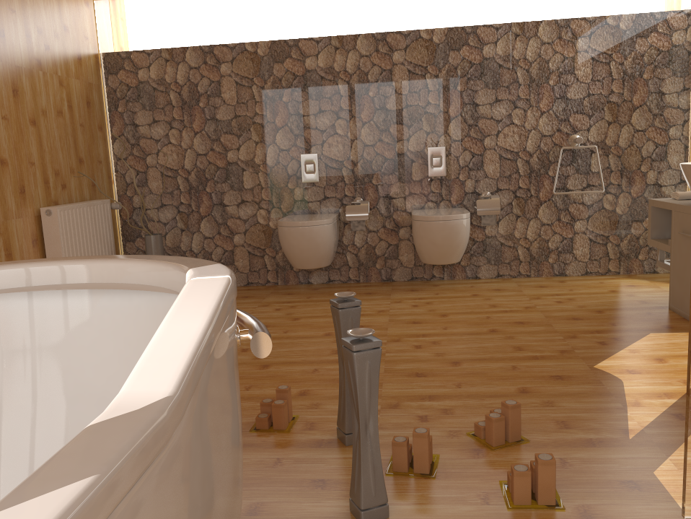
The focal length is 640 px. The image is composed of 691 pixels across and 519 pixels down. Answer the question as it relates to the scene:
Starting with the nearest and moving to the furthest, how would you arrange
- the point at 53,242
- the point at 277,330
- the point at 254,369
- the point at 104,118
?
the point at 254,369
the point at 277,330
the point at 53,242
the point at 104,118

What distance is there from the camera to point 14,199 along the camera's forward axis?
11.3 ft

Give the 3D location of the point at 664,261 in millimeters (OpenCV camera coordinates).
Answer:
(1798, 12, 3630)

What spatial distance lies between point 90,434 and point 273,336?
2599mm

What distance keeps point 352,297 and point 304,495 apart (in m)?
0.60

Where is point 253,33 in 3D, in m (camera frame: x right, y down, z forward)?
(-0.63, -1.54, 4.38)

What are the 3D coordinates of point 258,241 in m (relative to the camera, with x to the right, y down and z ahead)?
(-0.63, -0.13, 4.61)

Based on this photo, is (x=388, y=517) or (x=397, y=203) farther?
(x=397, y=203)

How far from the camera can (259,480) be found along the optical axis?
5.95 feet

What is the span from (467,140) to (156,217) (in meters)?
2.28

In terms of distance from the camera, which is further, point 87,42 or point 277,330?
point 87,42

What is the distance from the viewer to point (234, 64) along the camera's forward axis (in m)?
4.42

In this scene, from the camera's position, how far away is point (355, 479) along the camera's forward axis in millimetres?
1584

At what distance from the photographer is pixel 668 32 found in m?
4.14

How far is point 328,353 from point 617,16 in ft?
9.69

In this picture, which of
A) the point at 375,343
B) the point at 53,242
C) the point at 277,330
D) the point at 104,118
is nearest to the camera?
the point at 375,343

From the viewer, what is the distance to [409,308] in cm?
377

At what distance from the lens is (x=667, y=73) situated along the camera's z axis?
419cm

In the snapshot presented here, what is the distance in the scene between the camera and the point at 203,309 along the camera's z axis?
1034 millimetres

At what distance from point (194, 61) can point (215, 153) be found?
2.10 feet

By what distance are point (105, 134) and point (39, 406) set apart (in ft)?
11.5

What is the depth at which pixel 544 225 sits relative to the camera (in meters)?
4.41

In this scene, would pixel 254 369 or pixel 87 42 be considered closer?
pixel 254 369
